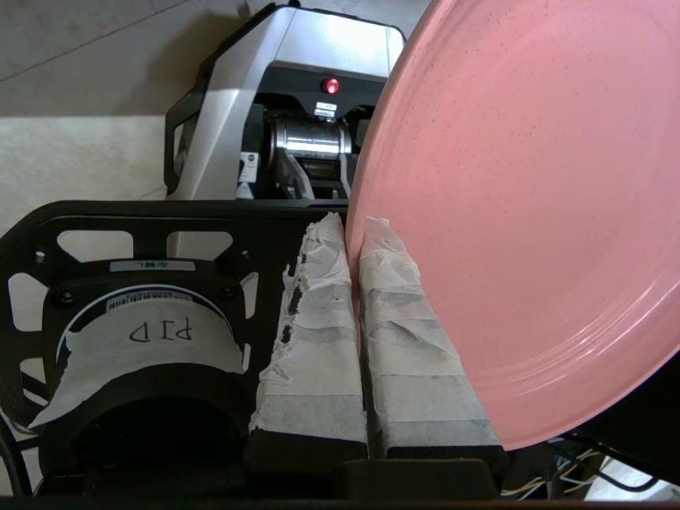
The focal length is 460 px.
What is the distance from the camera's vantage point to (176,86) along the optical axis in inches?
38.76

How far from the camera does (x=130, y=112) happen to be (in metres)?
0.971

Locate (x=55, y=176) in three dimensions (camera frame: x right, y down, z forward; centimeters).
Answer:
(-62.3, -17.2, 96.4)

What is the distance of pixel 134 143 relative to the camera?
1001mm

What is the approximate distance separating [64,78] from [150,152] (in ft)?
0.714

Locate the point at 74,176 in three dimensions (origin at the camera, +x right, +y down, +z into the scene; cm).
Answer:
(-58.8, -17.5, 97.9)

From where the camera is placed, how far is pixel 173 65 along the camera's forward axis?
37.97 inches

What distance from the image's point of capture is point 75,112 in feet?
3.046

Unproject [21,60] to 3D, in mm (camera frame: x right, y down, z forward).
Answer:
(-620, -379, 853)

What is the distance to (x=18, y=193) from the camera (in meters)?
0.947

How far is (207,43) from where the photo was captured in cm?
96.9

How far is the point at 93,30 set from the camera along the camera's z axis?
34.58 inches

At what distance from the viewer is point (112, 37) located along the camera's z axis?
35.33 inches
